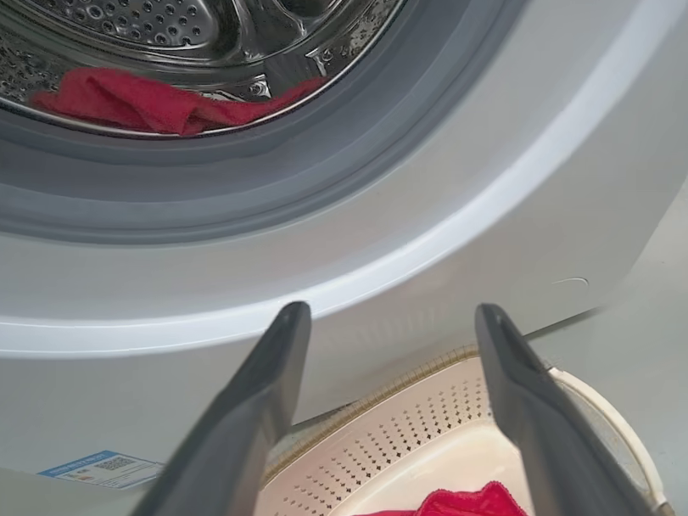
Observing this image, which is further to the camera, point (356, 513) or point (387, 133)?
point (356, 513)

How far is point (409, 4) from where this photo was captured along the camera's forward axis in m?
0.198

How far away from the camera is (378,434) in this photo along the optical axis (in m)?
0.356

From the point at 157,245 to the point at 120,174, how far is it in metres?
0.045

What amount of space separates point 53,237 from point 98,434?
187 millimetres

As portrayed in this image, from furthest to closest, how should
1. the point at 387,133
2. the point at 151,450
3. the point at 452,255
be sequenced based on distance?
the point at 151,450, the point at 452,255, the point at 387,133

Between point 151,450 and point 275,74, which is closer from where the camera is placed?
point 275,74

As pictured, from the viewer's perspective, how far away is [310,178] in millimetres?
215

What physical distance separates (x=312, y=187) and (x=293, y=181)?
10mm

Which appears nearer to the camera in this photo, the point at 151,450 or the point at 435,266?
the point at 435,266

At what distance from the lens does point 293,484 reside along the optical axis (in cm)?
32.8

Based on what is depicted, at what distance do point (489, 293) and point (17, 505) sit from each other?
55.7 cm

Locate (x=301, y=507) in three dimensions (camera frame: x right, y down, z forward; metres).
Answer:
(-0.034, 0.208, 0.356)

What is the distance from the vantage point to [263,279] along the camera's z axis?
26.5 cm

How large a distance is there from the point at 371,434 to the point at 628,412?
270 millimetres

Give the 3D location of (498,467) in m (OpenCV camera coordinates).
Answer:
(0.149, 0.204, 0.388)

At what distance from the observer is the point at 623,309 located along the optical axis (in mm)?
454

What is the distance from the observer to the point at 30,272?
217 mm

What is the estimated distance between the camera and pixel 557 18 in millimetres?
173

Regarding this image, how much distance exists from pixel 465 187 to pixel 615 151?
0.306 ft

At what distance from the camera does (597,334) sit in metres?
0.444

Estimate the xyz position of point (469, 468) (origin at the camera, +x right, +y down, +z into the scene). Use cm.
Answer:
(12.3, 20.7, 39.5)

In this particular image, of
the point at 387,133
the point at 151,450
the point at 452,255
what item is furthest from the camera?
the point at 151,450
